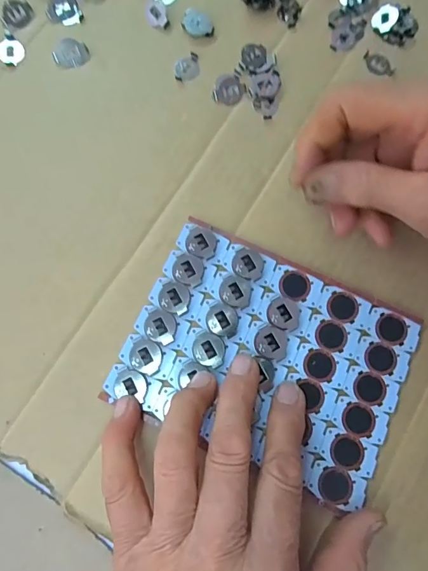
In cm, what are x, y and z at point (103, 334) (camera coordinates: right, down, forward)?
(-6.2, 2.8, 23.1)

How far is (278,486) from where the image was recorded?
0.180m

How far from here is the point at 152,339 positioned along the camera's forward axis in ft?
0.748

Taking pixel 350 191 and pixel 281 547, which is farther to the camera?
pixel 350 191

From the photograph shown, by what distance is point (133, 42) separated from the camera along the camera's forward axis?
0.279 meters

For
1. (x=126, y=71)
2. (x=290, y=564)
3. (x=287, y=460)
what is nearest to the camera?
(x=290, y=564)

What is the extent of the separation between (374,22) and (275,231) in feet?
0.560

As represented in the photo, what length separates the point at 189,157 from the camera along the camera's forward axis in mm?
262

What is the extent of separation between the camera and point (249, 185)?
25.6 cm

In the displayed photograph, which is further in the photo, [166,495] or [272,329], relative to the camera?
[272,329]

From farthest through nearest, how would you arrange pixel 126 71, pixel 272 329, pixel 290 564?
pixel 126 71
pixel 272 329
pixel 290 564

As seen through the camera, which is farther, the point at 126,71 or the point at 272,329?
the point at 126,71

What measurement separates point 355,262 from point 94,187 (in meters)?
0.165

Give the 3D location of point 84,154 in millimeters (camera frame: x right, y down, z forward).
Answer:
(-81, -81, 255)

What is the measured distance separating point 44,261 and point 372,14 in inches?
10.91

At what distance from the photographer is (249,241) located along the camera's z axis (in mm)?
246

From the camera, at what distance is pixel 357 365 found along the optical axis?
0.230 metres

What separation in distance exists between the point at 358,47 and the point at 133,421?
11.07 inches

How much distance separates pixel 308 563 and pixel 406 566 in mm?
53

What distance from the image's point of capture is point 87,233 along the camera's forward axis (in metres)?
0.246

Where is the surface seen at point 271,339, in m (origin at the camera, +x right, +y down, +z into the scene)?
(0.032, 0.030, 0.229)

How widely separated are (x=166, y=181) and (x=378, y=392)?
0.176m

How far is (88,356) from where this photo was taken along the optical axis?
228 millimetres
